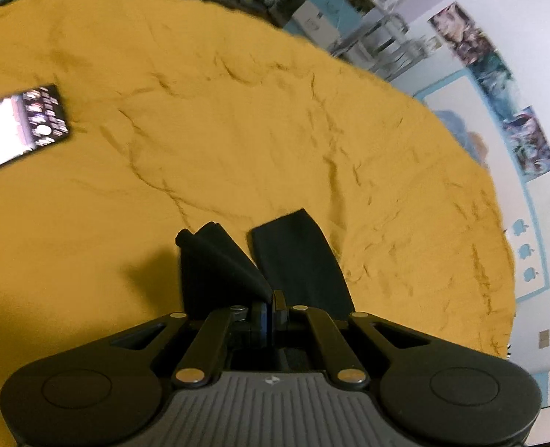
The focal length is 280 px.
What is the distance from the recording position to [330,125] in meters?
0.456

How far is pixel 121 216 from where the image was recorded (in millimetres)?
214

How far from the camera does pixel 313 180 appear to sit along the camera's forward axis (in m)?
0.391

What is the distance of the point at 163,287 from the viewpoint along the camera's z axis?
0.712 feet

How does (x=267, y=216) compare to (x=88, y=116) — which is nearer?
(x=88, y=116)

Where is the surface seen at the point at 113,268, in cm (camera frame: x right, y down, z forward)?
(-13.3, 3.6, 19.5)

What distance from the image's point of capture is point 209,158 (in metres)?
0.295

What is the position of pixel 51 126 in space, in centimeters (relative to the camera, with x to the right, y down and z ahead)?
(-20.5, -9.2, 17.9)

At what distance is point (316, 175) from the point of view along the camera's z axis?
399 millimetres

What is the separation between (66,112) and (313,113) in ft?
1.205

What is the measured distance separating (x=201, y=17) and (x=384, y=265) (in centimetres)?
49.7

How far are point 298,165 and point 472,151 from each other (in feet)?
3.793

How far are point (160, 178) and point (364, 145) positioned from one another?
1.365ft

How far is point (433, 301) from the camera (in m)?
0.556

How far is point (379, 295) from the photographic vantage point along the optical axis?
41.1 cm

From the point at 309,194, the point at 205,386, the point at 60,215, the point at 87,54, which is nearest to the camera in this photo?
the point at 205,386

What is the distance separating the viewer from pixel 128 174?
0.230 meters

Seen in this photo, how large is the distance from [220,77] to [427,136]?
0.773 m

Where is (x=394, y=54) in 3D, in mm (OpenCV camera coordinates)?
(707, -1001, 1282)

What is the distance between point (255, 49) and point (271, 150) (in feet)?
0.580

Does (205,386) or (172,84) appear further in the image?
(172,84)

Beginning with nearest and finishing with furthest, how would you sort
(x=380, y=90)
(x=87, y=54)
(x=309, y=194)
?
1. (x=87, y=54)
2. (x=309, y=194)
3. (x=380, y=90)

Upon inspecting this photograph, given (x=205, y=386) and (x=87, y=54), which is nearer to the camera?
(x=205, y=386)
